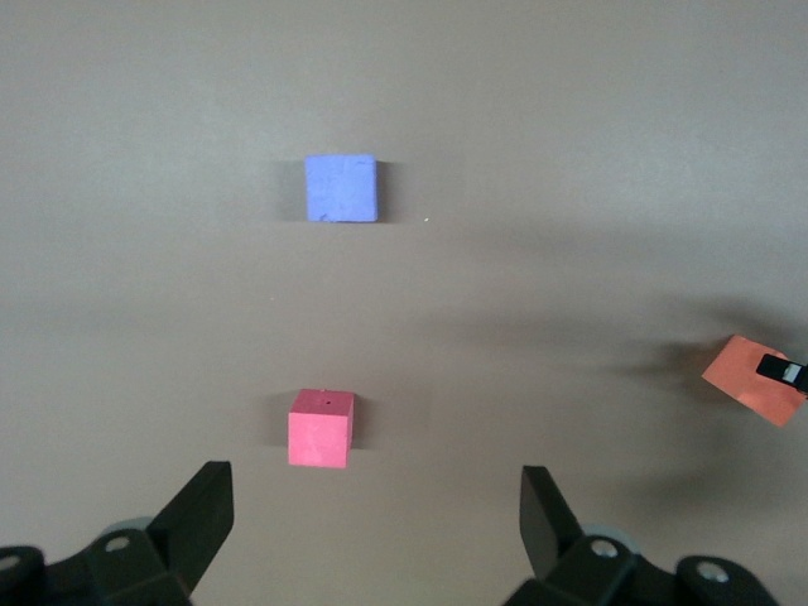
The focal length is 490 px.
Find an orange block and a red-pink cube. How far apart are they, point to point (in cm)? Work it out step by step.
Orange block: at (748, 378), depth ≈ 49.6 cm
Red-pink cube: at (320, 429), depth ≈ 49.9 cm
Difference across the image ≈ 44.0 cm
Depth difference = 49.9 - 49.6 = 0.3 cm
Straight-line distance = √(difference across the image² + depth difference²) = √(44.0² + 0.3²) = 44.0 cm
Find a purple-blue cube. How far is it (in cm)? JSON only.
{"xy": [340, 190], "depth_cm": 44.3}
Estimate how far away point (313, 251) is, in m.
0.515
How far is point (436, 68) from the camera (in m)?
0.475
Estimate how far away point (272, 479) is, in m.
0.576
